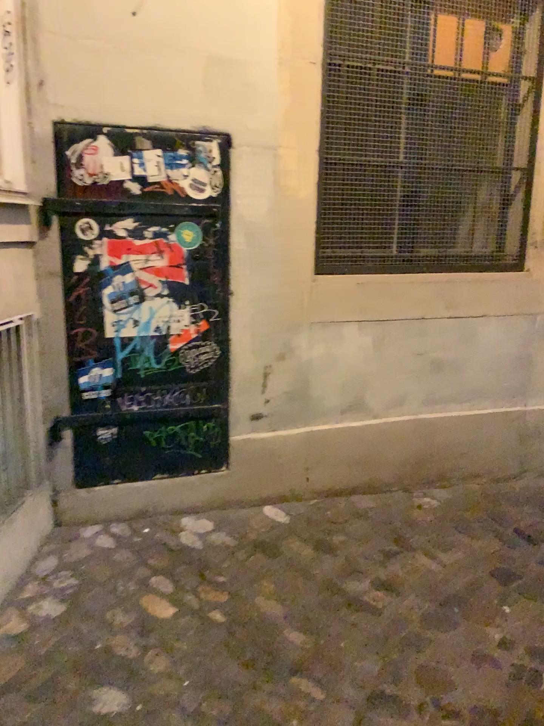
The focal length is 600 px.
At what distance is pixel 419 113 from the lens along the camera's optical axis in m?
2.55

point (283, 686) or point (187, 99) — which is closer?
point (283, 686)

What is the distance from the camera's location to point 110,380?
2152mm

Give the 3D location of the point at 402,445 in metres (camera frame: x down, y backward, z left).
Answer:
(0.39, -2.62, -0.57)

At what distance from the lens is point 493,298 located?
2623mm

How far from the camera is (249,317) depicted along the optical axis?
7.51 feet

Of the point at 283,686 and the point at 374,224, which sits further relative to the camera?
the point at 374,224

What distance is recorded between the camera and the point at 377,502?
8.20 feet

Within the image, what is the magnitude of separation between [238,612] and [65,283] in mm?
1207

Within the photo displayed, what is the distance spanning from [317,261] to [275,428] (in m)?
0.69

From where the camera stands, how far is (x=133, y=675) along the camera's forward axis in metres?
1.56

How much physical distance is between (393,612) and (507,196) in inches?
75.0

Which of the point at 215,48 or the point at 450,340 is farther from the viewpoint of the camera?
the point at 450,340

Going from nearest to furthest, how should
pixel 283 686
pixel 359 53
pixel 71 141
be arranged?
pixel 283 686 → pixel 71 141 → pixel 359 53

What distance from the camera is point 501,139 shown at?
8.84 ft

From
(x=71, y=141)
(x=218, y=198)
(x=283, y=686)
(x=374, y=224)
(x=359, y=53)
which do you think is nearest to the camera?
(x=283, y=686)

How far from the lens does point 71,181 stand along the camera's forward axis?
1979 millimetres

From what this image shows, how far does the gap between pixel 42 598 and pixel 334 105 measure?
198 cm

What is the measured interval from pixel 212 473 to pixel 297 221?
1029mm

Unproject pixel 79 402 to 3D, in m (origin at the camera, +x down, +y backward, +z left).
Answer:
(0.17, -2.14, 0.68)

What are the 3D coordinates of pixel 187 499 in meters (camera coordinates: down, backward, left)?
(0.56, -2.34, 0.33)

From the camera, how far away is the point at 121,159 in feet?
6.61

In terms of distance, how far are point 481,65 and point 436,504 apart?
1899mm
